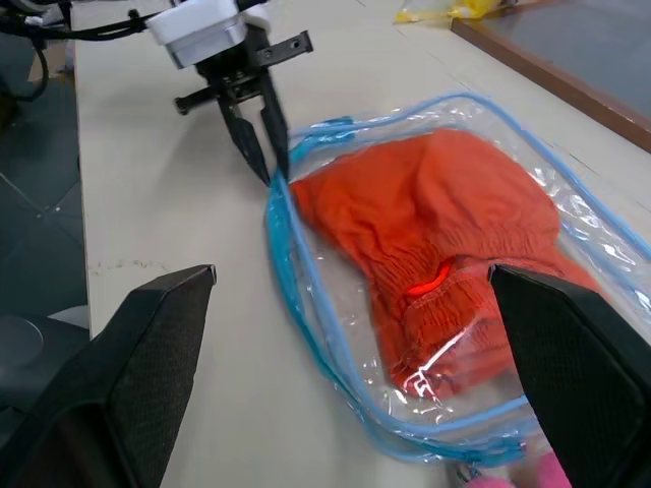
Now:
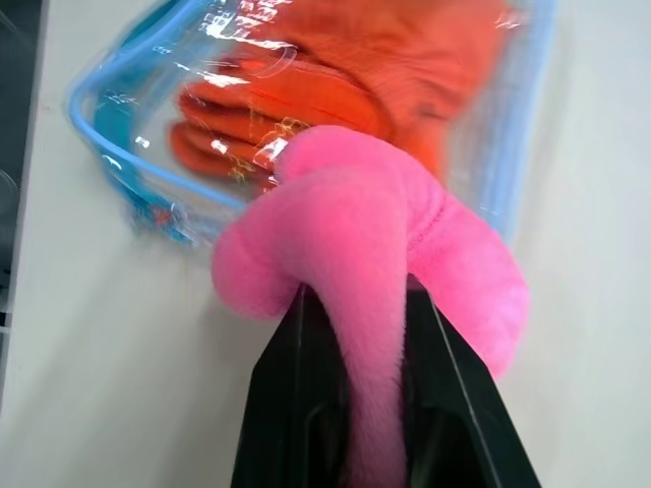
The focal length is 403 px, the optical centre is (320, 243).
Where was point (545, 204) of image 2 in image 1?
hidden
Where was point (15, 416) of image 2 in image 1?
out of view
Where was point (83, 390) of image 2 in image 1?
out of view
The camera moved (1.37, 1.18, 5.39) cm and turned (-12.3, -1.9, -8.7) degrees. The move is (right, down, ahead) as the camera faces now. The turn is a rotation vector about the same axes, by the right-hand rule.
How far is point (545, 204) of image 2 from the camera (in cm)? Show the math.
Same point in image 1: hidden, so can't triangulate
Depth ~ 19.1 cm
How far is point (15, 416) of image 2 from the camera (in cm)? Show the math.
Same point in image 1: out of view, so can't triangulate
Depth ~ 15.3 cm
